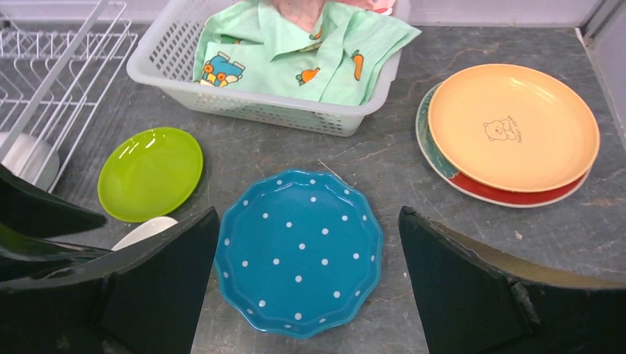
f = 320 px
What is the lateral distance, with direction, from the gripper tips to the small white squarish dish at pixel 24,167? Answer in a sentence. It's 14.4 inches left.
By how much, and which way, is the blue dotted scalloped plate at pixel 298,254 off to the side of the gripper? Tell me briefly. Just about 0.5 inches left.
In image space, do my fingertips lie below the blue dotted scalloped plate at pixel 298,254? No.
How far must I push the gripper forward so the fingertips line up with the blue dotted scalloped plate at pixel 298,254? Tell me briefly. 3.4 inches from the fingertips.
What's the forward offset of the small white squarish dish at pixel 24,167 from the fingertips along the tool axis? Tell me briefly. About 7.3 inches.
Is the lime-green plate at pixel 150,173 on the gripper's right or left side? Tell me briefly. Looks like left.
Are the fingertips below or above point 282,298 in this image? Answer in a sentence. The fingertips appear above point 282,298 in the image.
